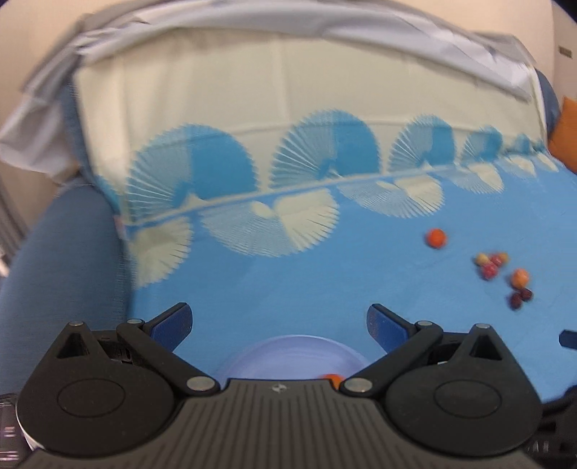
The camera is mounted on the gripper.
viewer distance to point x=172, y=200 - 19 inches
point x=338, y=93 vs point x=99, y=54 closest - point x=99, y=54
deeper of point x=359, y=270 and point x=58, y=301 - point x=359, y=270
estimated depth of point x=372, y=240 - 18 inches
distance between point x=58, y=301 and point x=359, y=270 - 17 inches
